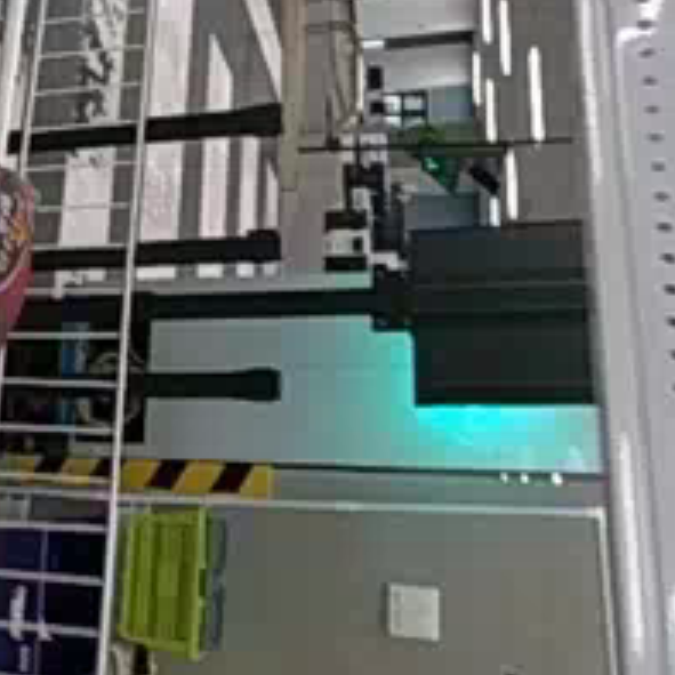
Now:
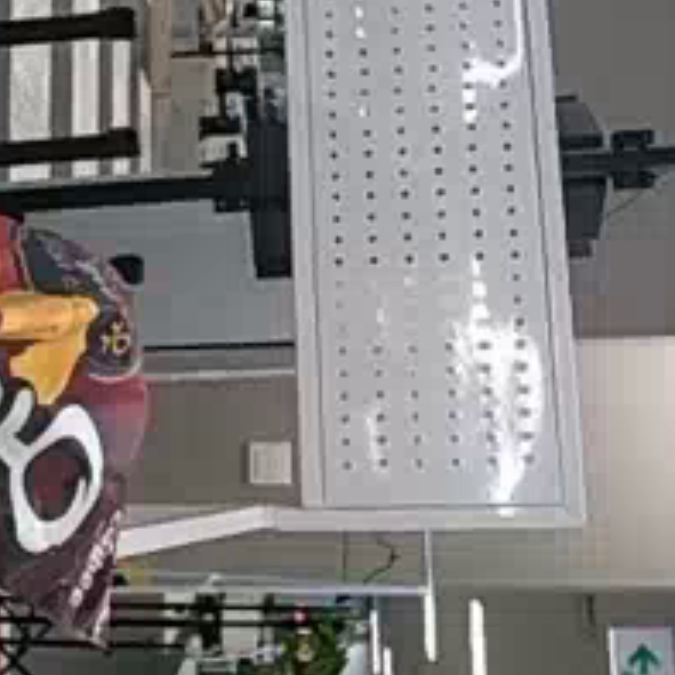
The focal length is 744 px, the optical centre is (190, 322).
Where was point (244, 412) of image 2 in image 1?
[390, 550]
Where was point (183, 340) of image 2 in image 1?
[318, 462]
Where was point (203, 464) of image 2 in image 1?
[330, 603]
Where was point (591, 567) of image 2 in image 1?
out of view
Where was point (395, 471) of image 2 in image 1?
out of view
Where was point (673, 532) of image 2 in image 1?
out of view
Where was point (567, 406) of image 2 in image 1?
out of view
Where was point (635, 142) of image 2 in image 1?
out of view
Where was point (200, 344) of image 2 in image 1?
[338, 468]
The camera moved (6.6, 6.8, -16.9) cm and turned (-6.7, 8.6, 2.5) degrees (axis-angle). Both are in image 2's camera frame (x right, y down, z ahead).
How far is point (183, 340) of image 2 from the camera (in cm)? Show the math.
Match in image 1: (318, 462)
Lens distortion: small
Without the rotation = (318, 462) rotated by (6.7, -8.6, -2.5) degrees = (208, 369)
Disparity in y = 369 − 340 = 29 px
Pixels from centre = 369 − 322 = 47 px
Depth = (focal length × move down − pixels from centre × move ahead) ÷ disparity = (744 × 6.8 − 47 × (-16.9)) ÷ 29 = (5059.2 − (-794.3)) ÷ 29 = 5853.5 ÷ 29 = 201.8 cm
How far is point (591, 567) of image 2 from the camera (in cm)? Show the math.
Match in image 1: out of view, so can't triangulate
Estimated depth ≈ 172.5 cm
